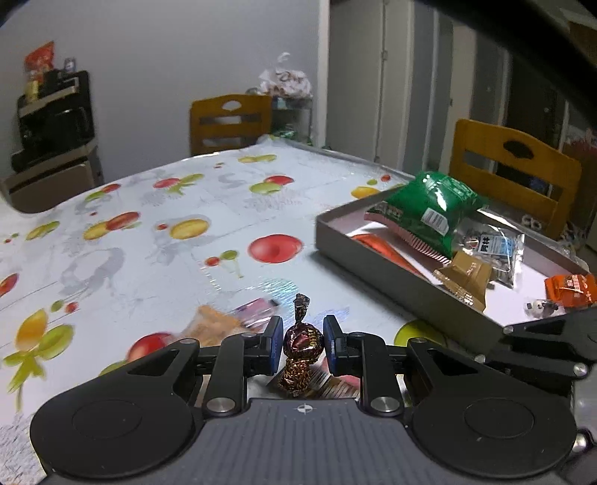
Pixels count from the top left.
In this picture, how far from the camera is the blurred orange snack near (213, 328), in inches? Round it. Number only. 7
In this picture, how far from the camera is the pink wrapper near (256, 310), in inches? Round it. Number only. 9
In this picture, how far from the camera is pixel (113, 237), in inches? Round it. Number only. 13
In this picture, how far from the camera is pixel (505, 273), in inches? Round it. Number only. 10
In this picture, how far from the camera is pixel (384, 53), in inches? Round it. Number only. 75
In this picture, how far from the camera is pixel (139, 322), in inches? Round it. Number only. 8
